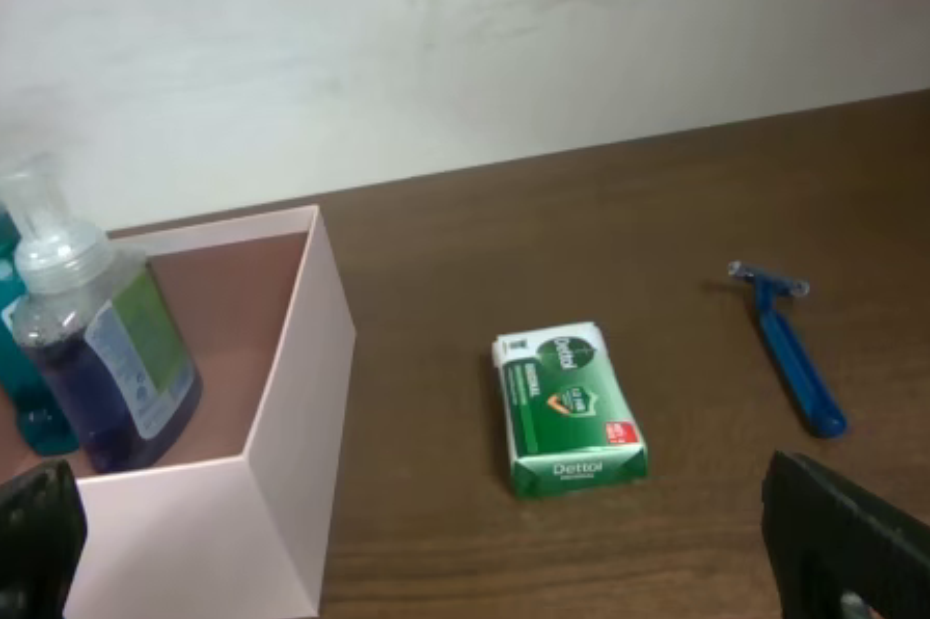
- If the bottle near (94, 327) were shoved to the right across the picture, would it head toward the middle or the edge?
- The middle
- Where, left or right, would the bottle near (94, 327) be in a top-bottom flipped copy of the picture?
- Left
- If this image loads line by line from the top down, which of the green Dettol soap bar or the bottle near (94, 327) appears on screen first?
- The bottle
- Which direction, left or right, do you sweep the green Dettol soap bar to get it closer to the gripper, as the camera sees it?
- Left
